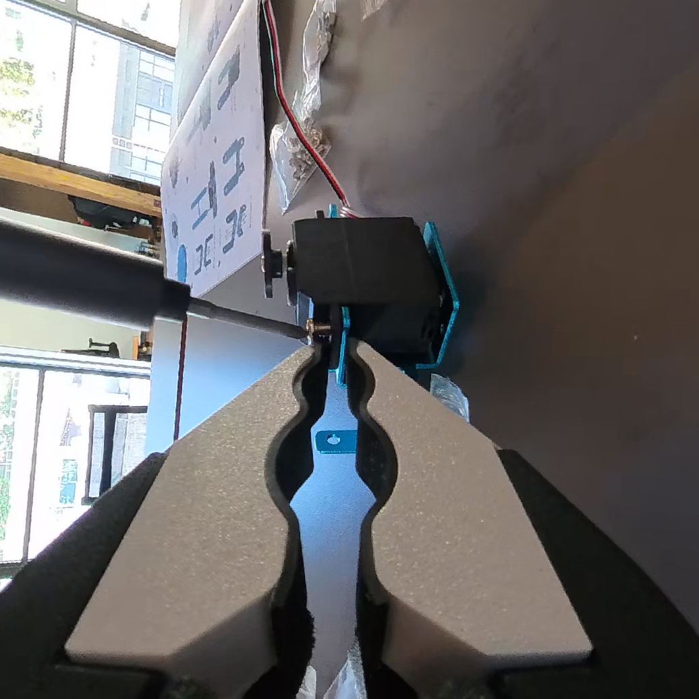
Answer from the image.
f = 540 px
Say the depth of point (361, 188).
About 24.0 cm from the camera.
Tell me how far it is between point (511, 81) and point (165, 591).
Just about 16.4 cm.
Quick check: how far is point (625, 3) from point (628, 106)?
About 2.6 cm, straight-line.
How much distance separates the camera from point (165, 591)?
Looks like 6.9 cm.
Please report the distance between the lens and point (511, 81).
The camera is 16.8 cm from point (511, 81).
